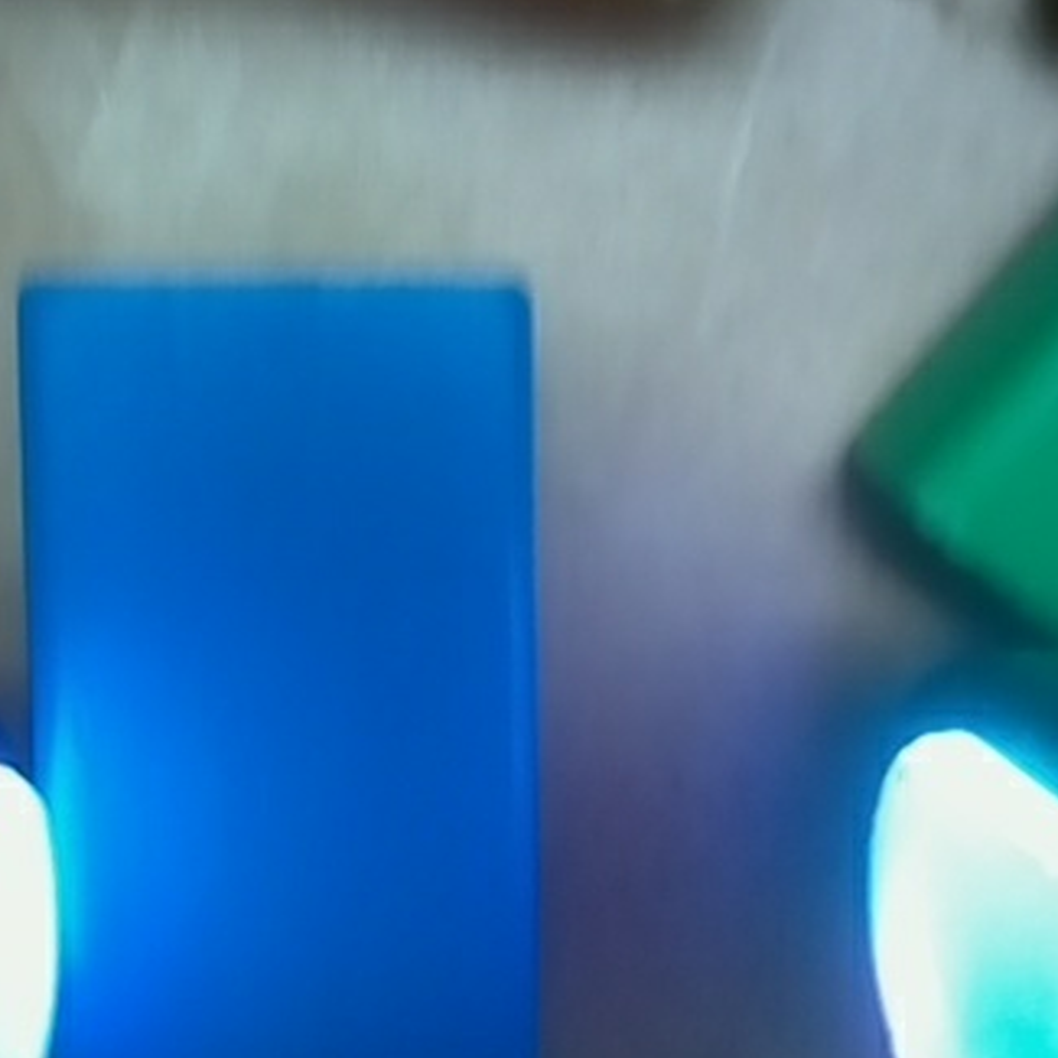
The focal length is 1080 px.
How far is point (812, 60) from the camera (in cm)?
7.3
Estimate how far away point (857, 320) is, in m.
0.07
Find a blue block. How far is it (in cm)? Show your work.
Location: (284, 470)
Endpoints: (38, 721), (536, 714)
Size in pixels = √((536 - 38)² + (721 - 714)²) = 498 px
Actual size ≈ 2.9 cm
Distance from the camera = focal length · actual size / size in pixels = 1080 · 2.9 / 498 = 6.3 cm
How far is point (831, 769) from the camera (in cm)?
7.5
